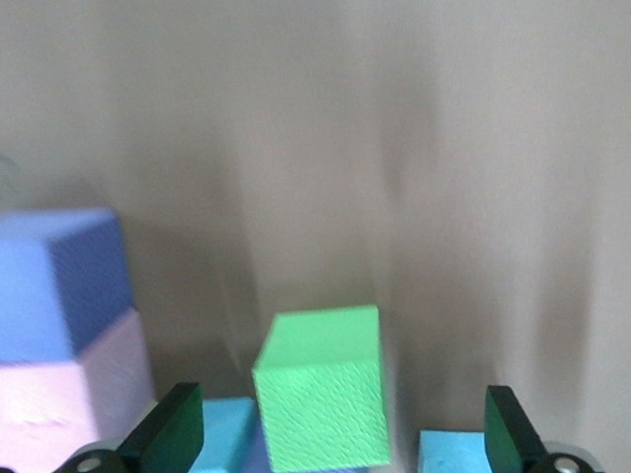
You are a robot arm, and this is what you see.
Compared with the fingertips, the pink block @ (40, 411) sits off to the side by 15.0 centimetres to the left.
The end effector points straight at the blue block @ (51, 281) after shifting 13.4 centimetres to the left and 3.6 centimetres up.
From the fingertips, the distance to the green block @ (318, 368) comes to 6.0 centimetres.
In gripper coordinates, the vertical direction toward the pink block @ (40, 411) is down.
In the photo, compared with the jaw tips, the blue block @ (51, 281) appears higher.
